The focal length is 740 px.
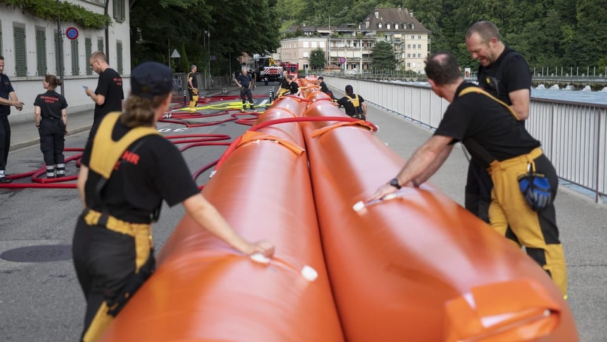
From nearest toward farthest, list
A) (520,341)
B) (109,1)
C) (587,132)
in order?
(520,341), (587,132), (109,1)

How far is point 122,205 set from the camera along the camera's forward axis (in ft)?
10.6

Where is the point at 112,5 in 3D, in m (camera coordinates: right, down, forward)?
(-9.36, -8.09, 36.03)

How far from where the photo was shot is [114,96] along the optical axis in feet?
32.6

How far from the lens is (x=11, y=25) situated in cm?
2416

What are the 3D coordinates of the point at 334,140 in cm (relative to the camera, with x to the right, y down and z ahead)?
(30, -29, 712)

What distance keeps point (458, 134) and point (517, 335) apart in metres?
1.82

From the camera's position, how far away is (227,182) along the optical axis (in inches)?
196

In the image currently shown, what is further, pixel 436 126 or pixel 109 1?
pixel 109 1

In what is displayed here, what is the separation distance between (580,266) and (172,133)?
46.6 ft

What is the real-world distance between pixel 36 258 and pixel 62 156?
5.00 metres

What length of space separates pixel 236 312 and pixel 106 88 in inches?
301

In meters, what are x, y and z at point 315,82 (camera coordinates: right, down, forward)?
(0.54, -3.88, 32.16)

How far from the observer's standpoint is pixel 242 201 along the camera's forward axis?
4391mm

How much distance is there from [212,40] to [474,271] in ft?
194

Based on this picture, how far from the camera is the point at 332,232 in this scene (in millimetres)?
4629

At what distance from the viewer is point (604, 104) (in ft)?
29.2

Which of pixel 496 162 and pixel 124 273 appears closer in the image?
pixel 124 273

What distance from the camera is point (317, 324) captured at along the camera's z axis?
319 cm

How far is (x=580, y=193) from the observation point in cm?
971

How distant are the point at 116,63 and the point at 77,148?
74.2 ft

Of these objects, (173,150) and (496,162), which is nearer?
(173,150)

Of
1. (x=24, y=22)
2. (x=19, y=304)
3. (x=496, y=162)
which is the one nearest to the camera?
(x=496, y=162)
